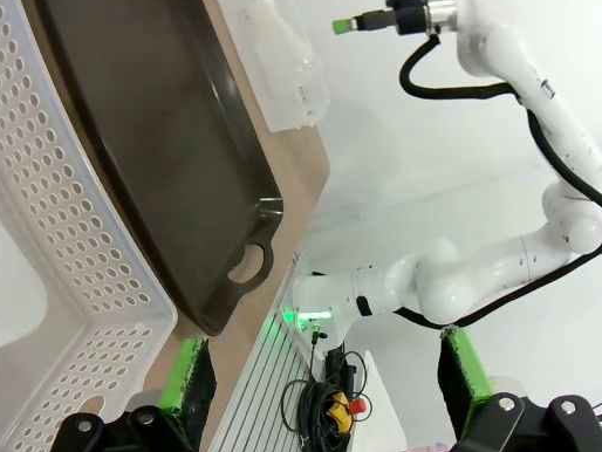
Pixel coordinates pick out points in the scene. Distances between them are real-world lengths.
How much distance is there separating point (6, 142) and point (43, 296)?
10.6 cm

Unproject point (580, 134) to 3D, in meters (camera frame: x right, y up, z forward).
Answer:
(0.497, 0.162, 0.630)

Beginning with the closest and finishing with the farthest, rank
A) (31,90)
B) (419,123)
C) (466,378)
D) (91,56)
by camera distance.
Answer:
(466,378) < (31,90) < (91,56) < (419,123)

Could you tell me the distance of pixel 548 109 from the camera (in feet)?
2.063

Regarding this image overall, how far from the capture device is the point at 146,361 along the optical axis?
0.236m

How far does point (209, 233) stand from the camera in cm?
46.2

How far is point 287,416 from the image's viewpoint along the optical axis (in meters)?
0.867

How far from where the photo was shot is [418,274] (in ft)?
3.023

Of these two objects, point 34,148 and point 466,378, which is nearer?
point 466,378

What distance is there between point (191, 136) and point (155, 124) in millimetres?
65

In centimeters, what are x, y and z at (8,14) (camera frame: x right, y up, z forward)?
(-16.5, 11.7, 17.7)

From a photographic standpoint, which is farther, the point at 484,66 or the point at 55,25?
the point at 484,66

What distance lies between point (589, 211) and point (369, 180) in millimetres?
1015

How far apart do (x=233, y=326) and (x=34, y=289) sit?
0.257 metres

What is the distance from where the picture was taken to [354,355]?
1354mm

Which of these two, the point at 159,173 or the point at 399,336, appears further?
the point at 399,336

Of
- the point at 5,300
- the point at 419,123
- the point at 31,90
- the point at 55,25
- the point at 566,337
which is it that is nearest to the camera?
the point at 31,90

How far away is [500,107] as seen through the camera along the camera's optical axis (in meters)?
1.319

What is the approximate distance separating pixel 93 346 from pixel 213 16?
1.674 feet

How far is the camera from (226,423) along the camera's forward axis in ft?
2.193

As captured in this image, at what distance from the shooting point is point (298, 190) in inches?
29.82

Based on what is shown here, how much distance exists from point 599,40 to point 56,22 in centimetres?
146.6

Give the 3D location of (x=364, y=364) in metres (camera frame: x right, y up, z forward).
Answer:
(0.206, -0.453, 1.327)
